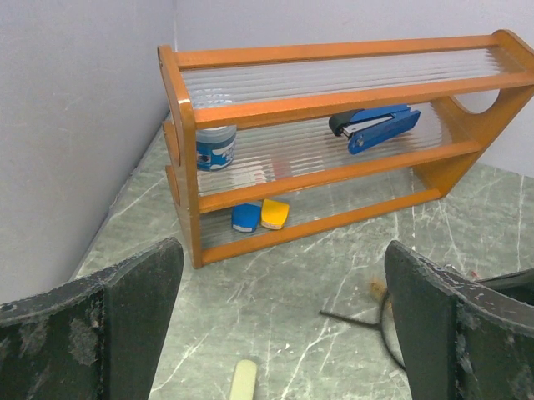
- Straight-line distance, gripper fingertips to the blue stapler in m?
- 0.421 metres
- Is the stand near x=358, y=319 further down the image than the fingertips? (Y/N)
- Y
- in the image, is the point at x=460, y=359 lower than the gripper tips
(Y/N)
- Y
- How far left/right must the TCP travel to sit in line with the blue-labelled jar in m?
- 0.094 metres to the left
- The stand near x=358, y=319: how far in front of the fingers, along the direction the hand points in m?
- 0.126 metres
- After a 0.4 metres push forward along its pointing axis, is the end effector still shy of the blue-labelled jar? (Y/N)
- N
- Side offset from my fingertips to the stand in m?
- 0.097 metres to the right
